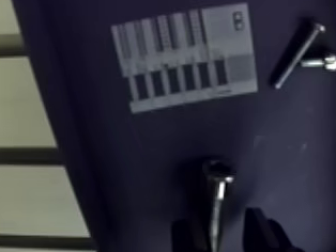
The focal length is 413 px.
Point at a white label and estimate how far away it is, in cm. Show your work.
Location: (183, 57)
Endpoints: (120, 69), (253, 45)
Span in the image = sqrt((253 - 120)**2 + (69 - 45)**2) = 135 px
Physical span ~ 5.1 cm
Depth = focal length * physical span / span in the image = 413 * 5.1 / 135 = 15.6 cm
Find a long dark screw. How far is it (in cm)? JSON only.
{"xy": [298, 55], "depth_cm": 14.3}
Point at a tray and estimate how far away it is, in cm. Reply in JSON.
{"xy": [323, 164], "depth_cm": 17.5}
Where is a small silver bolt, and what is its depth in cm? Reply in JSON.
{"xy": [323, 63], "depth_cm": 14.3}
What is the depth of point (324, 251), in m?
0.202
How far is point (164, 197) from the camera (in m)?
0.182
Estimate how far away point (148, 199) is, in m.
0.182
